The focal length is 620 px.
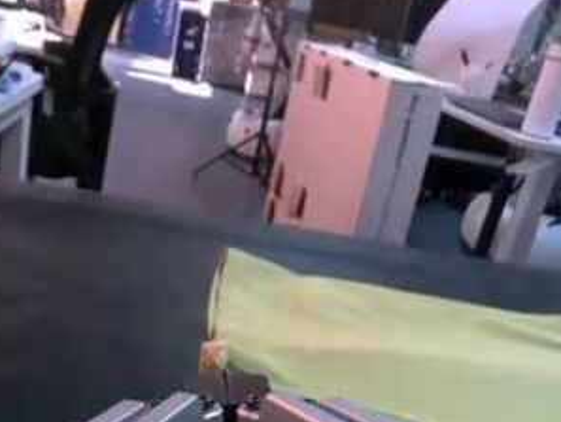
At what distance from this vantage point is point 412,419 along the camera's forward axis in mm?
347

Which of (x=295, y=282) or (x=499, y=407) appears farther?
(x=295, y=282)

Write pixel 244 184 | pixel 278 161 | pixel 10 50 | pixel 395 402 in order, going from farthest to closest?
pixel 244 184
pixel 278 161
pixel 10 50
pixel 395 402

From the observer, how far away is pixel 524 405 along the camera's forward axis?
1.275 feet

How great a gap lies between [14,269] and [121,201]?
168 millimetres

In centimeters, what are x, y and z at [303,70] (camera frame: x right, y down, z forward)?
(5.6, -38.0, 173.2)

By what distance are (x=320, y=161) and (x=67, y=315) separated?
1.19m

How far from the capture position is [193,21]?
265.81 inches

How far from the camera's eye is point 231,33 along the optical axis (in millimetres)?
6306

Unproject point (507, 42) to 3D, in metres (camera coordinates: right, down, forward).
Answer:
(0.792, -0.592, 2.334)

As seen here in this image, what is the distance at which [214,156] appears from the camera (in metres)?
3.86

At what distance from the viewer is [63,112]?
1728 mm

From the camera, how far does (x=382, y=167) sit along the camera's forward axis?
1.24 m

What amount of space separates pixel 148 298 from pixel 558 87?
1243mm

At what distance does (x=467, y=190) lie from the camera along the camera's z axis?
411.3cm

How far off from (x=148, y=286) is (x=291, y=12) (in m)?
2.95

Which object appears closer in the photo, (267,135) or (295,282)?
(295,282)

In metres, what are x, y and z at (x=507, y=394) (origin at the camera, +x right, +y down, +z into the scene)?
(0.137, 0.112, 0.394)

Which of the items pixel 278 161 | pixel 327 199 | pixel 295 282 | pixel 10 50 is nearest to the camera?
pixel 295 282

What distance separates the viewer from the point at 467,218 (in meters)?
3.23

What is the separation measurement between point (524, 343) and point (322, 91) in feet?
3.77

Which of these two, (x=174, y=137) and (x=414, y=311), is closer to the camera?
(x=414, y=311)

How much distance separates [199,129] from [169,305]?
13.458ft
